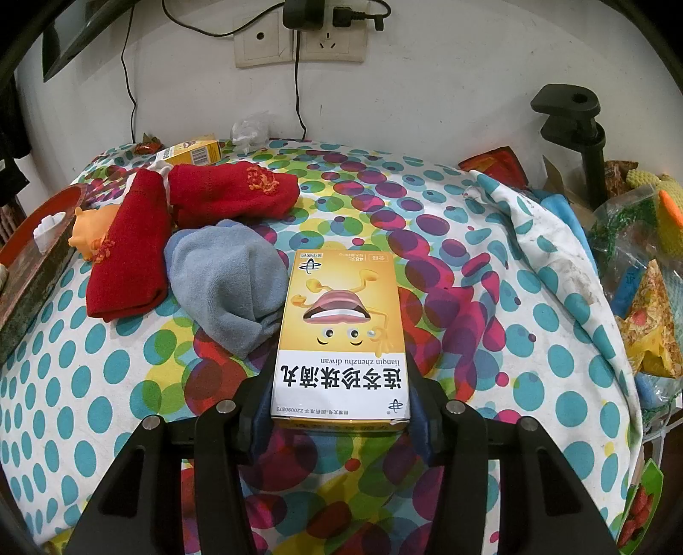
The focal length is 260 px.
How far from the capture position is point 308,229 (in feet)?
0.622

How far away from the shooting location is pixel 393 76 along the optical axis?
0.217 meters

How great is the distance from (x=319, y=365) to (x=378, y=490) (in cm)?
6.2

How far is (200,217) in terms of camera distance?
173mm

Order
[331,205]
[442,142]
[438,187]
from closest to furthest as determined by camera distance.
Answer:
[331,205]
[438,187]
[442,142]

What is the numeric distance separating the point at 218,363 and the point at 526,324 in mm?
188

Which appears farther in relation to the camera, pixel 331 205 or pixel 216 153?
pixel 216 153

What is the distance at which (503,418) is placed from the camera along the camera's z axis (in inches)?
4.14

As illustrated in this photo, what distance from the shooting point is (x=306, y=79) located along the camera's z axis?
240 mm

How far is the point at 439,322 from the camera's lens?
141mm

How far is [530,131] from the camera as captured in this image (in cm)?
20.7

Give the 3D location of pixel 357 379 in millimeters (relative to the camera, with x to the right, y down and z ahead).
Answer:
(6, 33, 93)

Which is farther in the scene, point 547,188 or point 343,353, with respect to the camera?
point 547,188

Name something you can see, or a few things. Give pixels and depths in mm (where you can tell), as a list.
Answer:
- black clamp stand (576, 128)
- orange toy (88, 231)
- yellow medicine box (342, 337): 104 mm
- small yellow box (194, 152): 249 mm
- grey-blue sock (226, 282): 105 mm
- dotted tablecloth (86, 384)

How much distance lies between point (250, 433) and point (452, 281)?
146mm

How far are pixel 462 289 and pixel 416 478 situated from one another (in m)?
0.111

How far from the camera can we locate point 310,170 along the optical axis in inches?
9.96

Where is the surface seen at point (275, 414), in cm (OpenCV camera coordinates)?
(-2.3, 4.4, 8.5)
